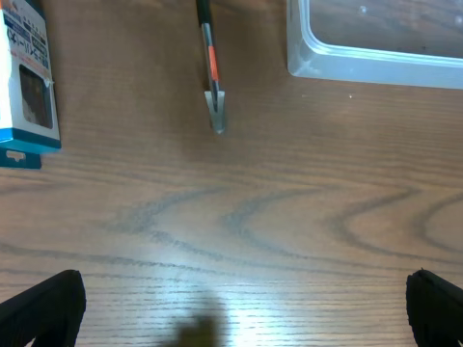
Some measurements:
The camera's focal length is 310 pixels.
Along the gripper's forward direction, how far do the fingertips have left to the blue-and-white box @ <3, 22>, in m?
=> 0.179 m
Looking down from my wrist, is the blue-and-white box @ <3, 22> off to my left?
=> yes
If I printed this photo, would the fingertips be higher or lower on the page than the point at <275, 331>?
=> higher
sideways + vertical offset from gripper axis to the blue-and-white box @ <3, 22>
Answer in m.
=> left by 0.185 m, then up by 0.072 m
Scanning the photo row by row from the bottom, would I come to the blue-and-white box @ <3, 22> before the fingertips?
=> no
